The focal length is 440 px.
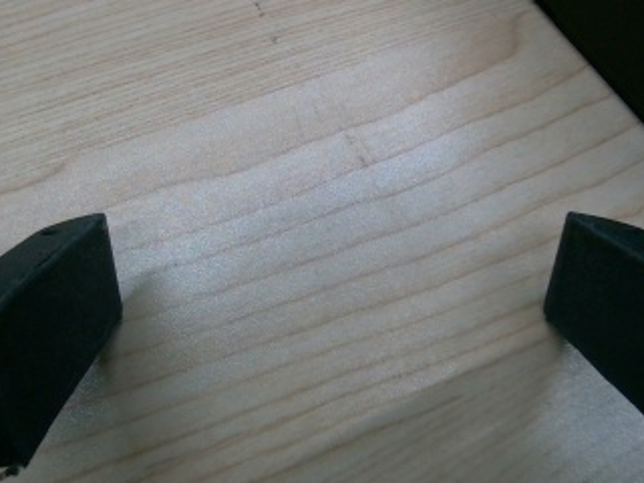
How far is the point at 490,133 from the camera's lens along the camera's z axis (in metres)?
0.115

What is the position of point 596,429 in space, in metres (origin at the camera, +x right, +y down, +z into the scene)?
(0.055, 0.038, 0.089)

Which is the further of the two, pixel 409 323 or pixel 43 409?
pixel 409 323

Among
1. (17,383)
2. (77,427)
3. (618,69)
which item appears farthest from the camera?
(618,69)

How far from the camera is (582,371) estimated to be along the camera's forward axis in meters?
0.093

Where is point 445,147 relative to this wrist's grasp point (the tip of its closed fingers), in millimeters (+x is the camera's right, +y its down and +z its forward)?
(27, -26, 1)

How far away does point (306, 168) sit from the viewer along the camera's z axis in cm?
10.8

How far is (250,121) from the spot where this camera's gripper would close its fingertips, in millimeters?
40

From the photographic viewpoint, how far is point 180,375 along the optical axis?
0.088 m

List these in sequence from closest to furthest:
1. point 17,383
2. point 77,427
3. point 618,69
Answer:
point 17,383, point 77,427, point 618,69

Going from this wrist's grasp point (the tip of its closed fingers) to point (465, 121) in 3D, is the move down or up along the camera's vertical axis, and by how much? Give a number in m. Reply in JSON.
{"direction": "up", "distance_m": 0.033}

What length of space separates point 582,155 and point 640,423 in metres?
0.063

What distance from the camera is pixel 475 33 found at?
0.420ft

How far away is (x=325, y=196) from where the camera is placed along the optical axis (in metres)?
0.106

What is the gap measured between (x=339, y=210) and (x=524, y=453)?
63mm

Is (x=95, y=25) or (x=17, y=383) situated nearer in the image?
(x=17, y=383)

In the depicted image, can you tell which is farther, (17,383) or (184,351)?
(184,351)

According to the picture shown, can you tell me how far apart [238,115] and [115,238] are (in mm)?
44

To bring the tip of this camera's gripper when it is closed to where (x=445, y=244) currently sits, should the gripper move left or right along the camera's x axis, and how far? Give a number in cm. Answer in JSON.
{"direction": "right", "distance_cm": 2.4}

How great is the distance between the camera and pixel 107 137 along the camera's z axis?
0.108m

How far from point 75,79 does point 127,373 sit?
8.1 centimetres

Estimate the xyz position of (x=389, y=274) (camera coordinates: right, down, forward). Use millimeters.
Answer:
(15, 7, 99)

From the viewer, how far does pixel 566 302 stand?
8.2cm

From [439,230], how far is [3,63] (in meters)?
0.125

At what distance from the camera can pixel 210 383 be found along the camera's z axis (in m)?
0.088

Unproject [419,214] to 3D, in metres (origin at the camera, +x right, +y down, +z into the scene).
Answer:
(0.023, -0.006, 0.105)

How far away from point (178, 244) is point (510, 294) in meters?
0.076
